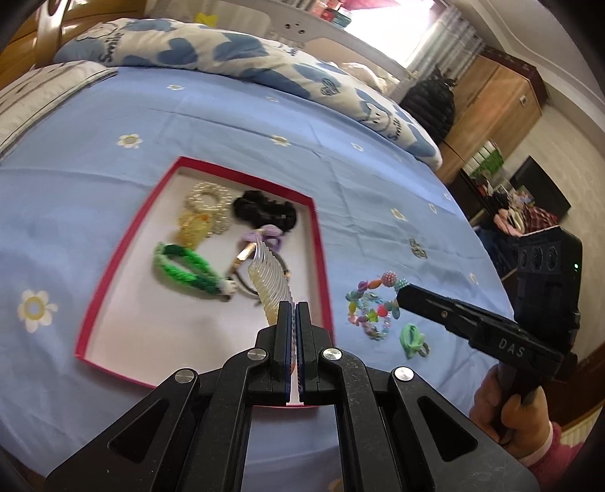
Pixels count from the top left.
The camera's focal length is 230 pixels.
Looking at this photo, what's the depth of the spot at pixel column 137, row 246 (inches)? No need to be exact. 8in.
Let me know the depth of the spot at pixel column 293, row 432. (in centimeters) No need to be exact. 16cm.
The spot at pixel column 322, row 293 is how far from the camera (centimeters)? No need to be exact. 25cm.
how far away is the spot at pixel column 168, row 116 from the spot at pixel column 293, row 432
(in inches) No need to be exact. 22in.
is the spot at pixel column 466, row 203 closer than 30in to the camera No.
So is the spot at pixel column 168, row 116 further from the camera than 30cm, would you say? Yes.
